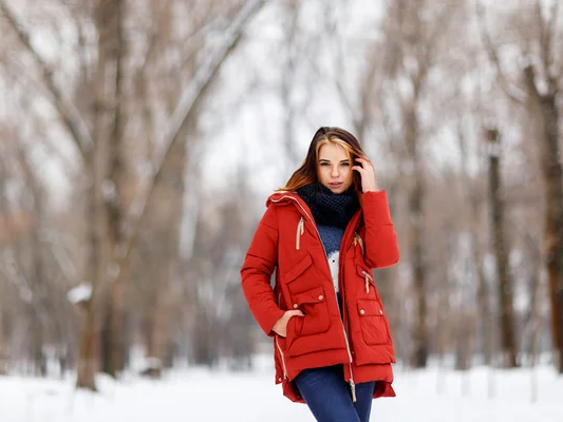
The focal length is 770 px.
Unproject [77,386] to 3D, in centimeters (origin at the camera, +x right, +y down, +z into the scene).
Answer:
(-293, 252, 1096)

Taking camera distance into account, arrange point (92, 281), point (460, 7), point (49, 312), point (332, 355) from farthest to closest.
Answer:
point (49, 312) > point (460, 7) > point (92, 281) > point (332, 355)

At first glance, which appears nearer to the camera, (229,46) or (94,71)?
(229,46)

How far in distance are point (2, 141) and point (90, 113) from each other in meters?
12.4

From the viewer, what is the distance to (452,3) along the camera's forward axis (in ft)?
66.5

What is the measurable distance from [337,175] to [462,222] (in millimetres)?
33874

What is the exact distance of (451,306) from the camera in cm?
4139

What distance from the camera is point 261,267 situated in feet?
10.5

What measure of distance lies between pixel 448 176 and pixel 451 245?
1020cm

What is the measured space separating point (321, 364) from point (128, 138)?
18503 millimetres

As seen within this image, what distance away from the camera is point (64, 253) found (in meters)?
31.0

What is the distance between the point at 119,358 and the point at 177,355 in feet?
117

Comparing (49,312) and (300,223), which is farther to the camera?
(49,312)

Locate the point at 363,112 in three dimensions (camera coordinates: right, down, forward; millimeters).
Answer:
(2079, -2493, 19354)

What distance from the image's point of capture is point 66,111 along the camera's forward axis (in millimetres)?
10466

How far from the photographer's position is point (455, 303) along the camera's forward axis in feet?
142

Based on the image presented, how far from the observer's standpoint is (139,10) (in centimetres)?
1557

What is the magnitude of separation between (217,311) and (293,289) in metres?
39.9

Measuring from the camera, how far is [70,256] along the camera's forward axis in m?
33.5

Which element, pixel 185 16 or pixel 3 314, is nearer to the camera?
pixel 185 16

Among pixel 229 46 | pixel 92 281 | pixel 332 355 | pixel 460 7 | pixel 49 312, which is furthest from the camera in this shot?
pixel 49 312

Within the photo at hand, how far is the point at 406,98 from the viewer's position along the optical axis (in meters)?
20.7

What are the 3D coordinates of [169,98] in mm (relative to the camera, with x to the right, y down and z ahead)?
(-3038, -3053, 20747)
